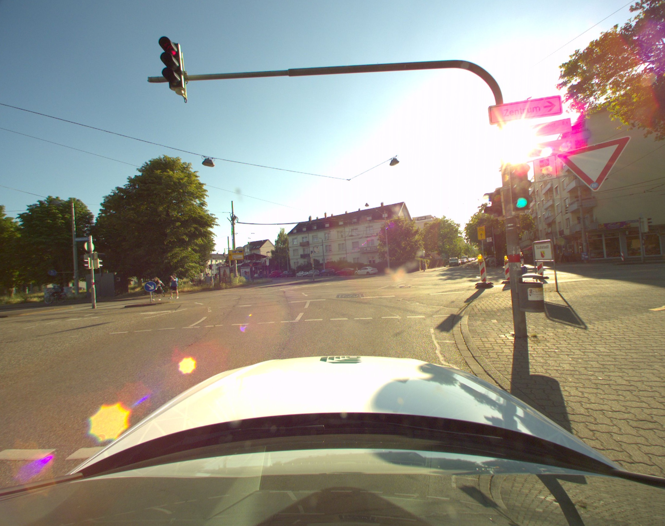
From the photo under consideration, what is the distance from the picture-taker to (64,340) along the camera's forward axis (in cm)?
679

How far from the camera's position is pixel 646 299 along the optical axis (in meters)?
6.35

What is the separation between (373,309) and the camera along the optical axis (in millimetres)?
8214

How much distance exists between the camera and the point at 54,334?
7.81 m

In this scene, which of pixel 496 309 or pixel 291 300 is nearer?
pixel 496 309

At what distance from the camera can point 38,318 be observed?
12546 mm

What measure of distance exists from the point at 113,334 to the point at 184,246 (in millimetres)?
26420

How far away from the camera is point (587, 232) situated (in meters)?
28.1

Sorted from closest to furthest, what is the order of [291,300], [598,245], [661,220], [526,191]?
[526,191]
[291,300]
[661,220]
[598,245]

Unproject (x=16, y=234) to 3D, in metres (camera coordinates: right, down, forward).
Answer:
(-43.26, -3.53, 33.59)

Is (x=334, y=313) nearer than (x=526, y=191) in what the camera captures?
No

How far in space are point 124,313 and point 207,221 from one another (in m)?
20.4

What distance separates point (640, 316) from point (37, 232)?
51241 mm

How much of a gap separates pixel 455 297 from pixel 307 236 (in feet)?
225

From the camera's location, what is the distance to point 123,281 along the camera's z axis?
2879 cm

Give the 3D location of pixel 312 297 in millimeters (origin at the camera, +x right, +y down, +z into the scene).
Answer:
(-1217, 1702, 12068)

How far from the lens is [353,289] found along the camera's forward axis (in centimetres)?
1456

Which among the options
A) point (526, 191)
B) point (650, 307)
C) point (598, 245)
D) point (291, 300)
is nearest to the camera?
point (526, 191)

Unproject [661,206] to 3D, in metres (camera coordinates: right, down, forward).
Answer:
(35.19, -5.90, 27.04)

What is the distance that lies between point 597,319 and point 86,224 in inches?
2028

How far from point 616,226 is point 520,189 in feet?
119

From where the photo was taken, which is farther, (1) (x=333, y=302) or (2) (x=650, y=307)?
(1) (x=333, y=302)

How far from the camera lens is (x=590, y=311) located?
18.7 feet
